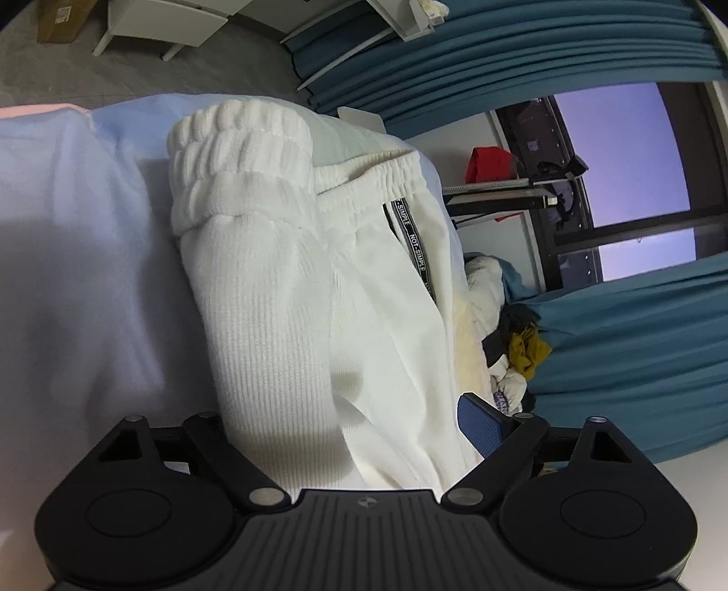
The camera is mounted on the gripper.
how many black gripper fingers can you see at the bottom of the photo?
there are two of them.

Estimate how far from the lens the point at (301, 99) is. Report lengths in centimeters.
163 centimetres

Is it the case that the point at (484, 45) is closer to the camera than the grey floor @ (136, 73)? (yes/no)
No

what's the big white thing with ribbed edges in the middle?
a piece of clothing

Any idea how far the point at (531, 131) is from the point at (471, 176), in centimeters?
61 centimetres

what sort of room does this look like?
a bedroom

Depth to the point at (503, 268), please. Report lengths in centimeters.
160 centimetres

